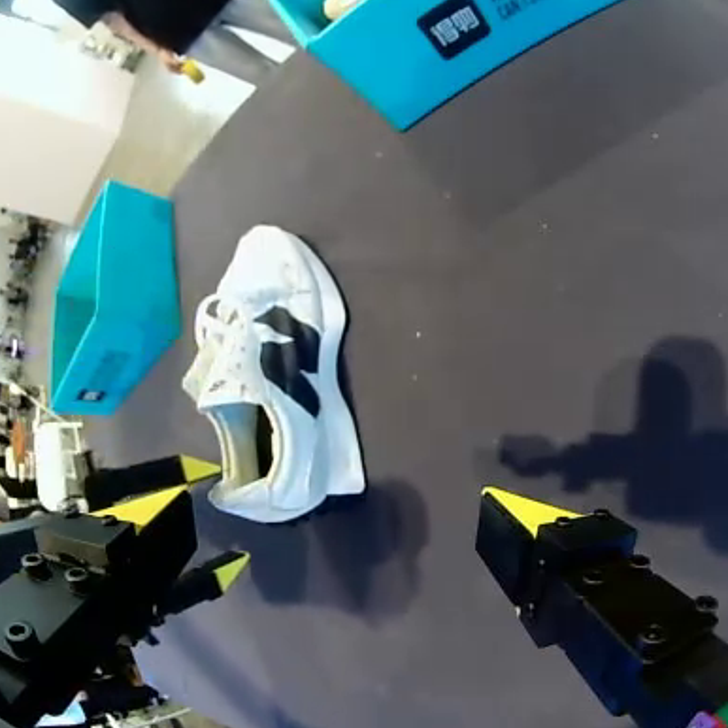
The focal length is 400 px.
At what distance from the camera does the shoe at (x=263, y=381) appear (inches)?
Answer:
Roughly 11.6 in.
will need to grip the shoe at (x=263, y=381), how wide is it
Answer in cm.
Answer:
Best guess: 13.5 cm.
